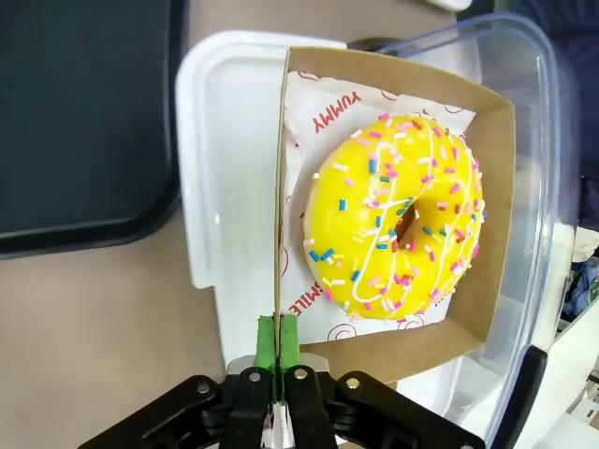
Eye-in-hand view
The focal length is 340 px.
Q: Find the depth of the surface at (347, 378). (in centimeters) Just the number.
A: 10.3
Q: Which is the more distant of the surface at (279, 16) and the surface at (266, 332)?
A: surface at (279, 16)
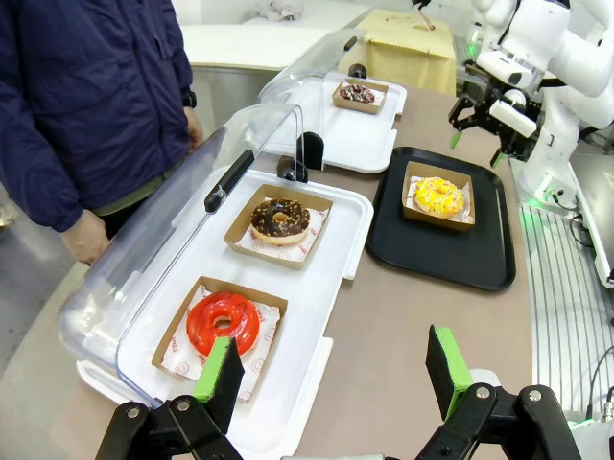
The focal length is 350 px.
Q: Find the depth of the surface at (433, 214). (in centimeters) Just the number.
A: 57.8
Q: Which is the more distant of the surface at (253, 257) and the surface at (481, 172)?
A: surface at (481, 172)
